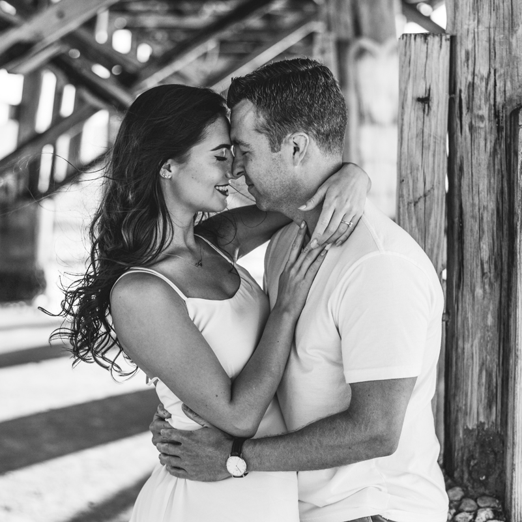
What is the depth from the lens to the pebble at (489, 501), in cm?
220.9
